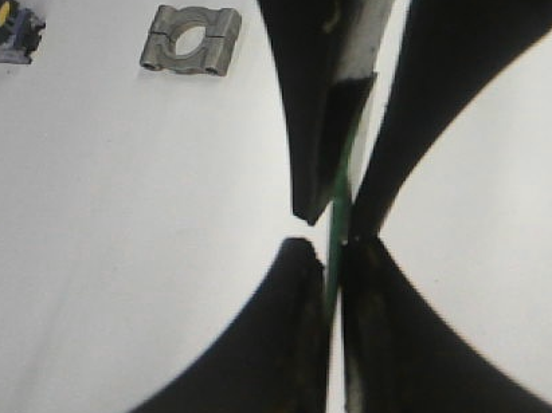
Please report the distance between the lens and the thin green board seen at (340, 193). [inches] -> 5.3
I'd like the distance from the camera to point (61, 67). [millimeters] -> 393
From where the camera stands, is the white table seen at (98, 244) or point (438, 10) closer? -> point (438, 10)
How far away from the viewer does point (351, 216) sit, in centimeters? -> 12.8
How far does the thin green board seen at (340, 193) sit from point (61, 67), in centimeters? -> 30.4
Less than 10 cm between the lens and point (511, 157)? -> No.
